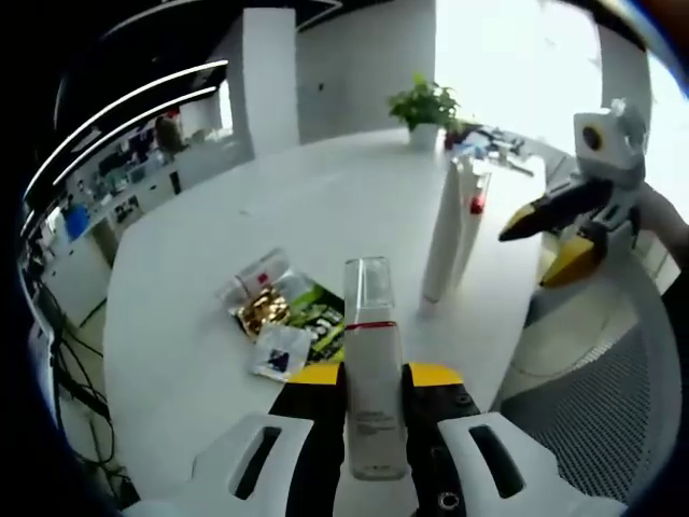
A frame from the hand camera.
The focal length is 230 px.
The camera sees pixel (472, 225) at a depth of 216 mm.
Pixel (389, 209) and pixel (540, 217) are 329 mm apart.
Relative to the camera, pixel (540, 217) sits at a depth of 169 mm.
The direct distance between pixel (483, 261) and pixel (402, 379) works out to 302 mm.
